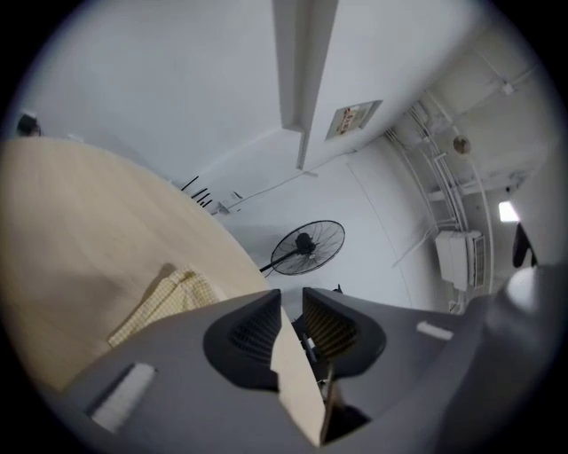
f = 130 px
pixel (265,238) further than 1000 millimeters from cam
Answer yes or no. yes
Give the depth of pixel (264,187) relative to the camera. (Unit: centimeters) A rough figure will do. 148 centimeters
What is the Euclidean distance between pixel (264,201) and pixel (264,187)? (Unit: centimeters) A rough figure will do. 18 centimeters
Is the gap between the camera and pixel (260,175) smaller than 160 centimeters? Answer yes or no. yes
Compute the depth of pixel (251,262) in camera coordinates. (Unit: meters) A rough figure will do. 0.60 meters
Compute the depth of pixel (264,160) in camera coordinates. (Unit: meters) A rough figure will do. 1.07 meters
